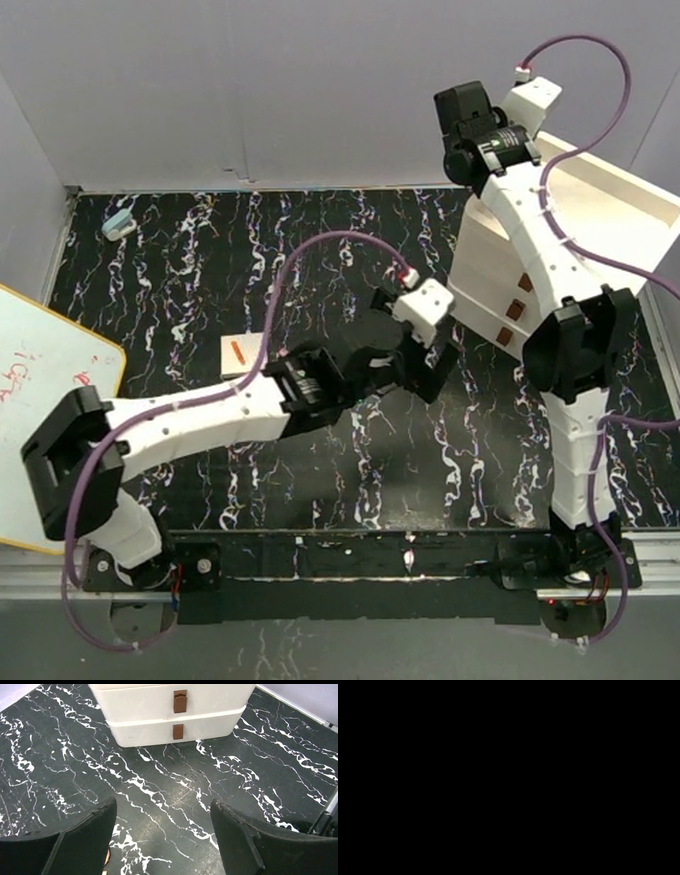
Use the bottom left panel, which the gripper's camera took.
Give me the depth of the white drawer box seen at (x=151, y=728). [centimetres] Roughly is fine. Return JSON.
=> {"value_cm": 33}
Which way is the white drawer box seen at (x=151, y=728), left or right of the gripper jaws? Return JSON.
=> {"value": "left"}
